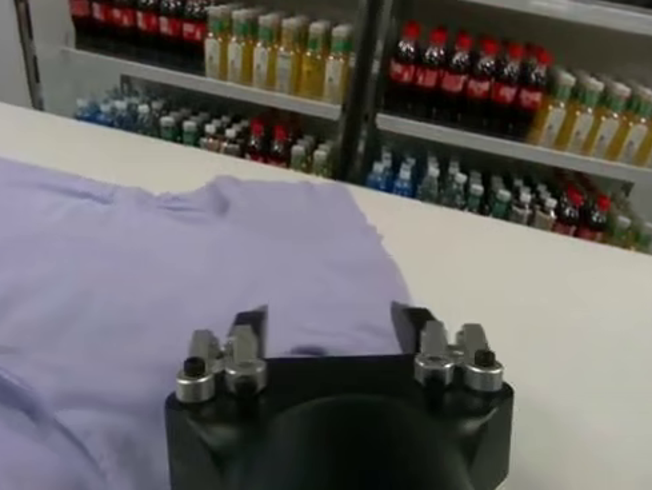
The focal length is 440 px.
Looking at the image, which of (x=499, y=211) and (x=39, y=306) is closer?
(x=39, y=306)

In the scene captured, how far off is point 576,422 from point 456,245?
207 mm

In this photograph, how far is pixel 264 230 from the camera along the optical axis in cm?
39.5

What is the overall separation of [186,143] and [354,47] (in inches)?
24.35

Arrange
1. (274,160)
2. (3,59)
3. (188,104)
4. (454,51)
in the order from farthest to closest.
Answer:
(3,59) > (188,104) > (274,160) > (454,51)

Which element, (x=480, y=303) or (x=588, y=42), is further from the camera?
(x=588, y=42)

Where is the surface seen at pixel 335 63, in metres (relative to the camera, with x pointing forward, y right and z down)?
(1.250, 0.027, -0.511)

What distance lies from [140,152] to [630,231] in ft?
4.371

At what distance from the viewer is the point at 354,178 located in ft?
4.304

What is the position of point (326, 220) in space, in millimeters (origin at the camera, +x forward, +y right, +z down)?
(420, 0, -23)

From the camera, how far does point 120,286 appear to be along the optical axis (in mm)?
298

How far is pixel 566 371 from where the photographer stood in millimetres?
293

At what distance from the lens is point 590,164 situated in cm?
118.9

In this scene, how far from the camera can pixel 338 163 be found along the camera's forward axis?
1.264 meters

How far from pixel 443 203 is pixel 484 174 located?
0.835 ft

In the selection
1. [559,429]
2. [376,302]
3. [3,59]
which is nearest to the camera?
[559,429]

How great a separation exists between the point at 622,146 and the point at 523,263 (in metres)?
1.026

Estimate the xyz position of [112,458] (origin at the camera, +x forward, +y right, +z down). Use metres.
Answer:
(0.195, -0.094, 0.094)

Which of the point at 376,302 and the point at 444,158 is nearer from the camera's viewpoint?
the point at 376,302

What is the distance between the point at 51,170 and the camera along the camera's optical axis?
0.423 metres

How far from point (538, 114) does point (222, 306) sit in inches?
47.42

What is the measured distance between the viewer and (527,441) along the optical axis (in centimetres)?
23.7

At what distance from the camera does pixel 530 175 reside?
1458 millimetres
